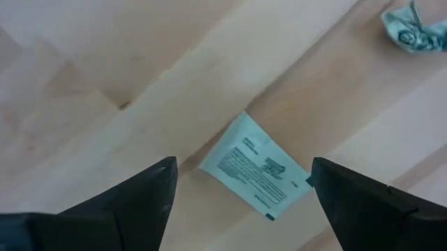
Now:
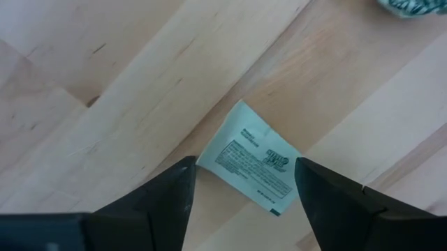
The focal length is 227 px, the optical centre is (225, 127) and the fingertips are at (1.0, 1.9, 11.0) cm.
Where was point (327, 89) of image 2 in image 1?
[336, 109]
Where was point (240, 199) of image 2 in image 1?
[238, 202]
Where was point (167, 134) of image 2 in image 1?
[186, 140]
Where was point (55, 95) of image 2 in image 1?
[92, 98]
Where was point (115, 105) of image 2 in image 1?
[145, 110]
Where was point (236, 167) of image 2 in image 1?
[236, 173]
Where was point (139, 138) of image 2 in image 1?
[161, 142]
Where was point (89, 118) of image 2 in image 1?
[120, 120]
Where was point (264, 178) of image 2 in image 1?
[261, 184]
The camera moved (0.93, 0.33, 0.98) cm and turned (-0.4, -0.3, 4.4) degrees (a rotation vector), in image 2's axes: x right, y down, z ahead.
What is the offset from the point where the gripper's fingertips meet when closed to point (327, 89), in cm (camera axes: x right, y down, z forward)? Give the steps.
Match in image 1: (336, 109)
Lens distortion: small
Without the rotation = (336, 109) rotated by (0.4, 0.3, -4.4) degrees = (336, 99)
Parallax in y = 99 − 89 = 10 px
Pixels from centre = 99 − 127 = -28 px
Depth = (focal length × move down − pixels from centre × move ahead) ÷ parallax = (227 × 0.33 − (-28) × 0.98) ÷ 10 = (74.91 − (-27.44)) ÷ 10 = 102.35 ÷ 10 = 10.2 cm
Right of the camera = (x − centre x) × depth ÷ focal length = (327 − 225) × 10.2 ÷ 227 = 4.6 cm
Down from the camera = (y − centre y) × depth ÷ focal length = (89 − 127) × 10.2 ÷ 227 = -1.7 cm
From the fingertips = (right, down, depth) − fingertips = (4.6, -1.7, 10.2) − (1.0, 1.9, 11.0) = (3.6, -3.6, -0.8) cm
Between the fingers? no
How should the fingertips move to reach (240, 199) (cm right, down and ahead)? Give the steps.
Match in image 1: (238, 202)
Lens distortion: small
Without the rotation = (238, 202) rotated by (0.4, 0.3, -4.4) degrees = (245, 199)
Parallax in x = 245 − 240 = 5 px, too small to triangulate
Estimated depth ≈ 11.8 cm
Right of the camera = (x − centre x) × depth ÷ focal length = (240 − 225) × 11.8 ÷ 227 = 0.8 cm
Down from the camera = (y − centre y) × depth ÷ focal length = (199 − 127) × 11.8 ÷ 227 = 3.7 cm
From the fingertips = (right, down, depth) − fingertips = (0.8, 3.7, 11.8) − (1.0, 1.9, 11.0) = (-0.2, 1.8, 0.8) cm
Between the fingers? no
